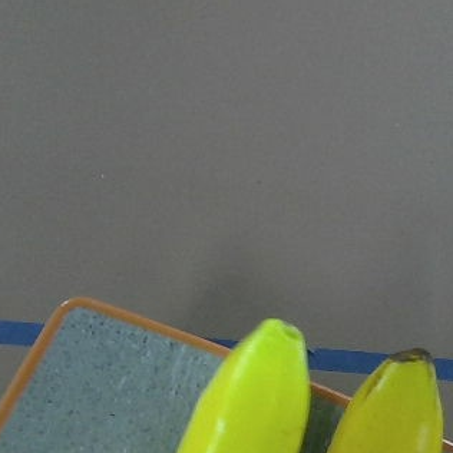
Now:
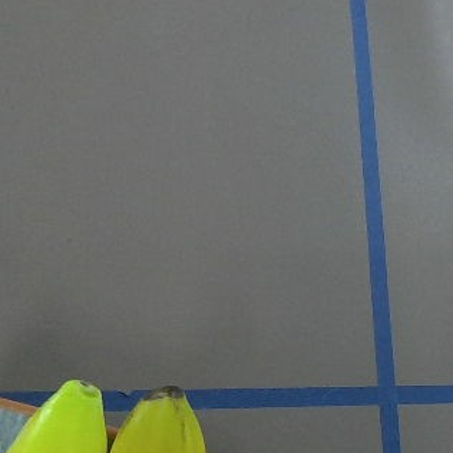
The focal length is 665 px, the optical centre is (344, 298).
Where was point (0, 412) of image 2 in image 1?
[208, 356]
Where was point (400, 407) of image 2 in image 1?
out of view
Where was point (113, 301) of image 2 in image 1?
[299, 250]
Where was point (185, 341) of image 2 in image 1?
[371, 300]
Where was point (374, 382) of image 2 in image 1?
out of view
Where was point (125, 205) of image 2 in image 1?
[314, 148]
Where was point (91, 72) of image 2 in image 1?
[284, 3]
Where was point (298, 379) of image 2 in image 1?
out of view
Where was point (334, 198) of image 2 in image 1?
out of view
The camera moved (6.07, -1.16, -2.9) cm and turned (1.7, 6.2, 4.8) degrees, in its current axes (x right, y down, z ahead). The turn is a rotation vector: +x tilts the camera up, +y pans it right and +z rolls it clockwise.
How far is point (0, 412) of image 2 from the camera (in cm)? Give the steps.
In image 1: (208, 356)
Lens distortion: small
Without the rotation = (208, 356) rotated by (-1.7, -6.2, -4.8) degrees = (137, 392)
Shift in x = 137 - 0 = 137 px
Pixels from centre = 137 - 344 = -207 px
Depth = (focal length × move right - pixels from centre × move ahead) / shift = (665 × 6.07 - (-207) × (-2.9)) / 137 = (4036.55 - 600.3) / 137 = 3436.25 / 137 = 25.1 cm
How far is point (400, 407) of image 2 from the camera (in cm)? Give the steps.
In image 1: out of view, so can't triangulate
Depth by eye ≈ 36.1 cm
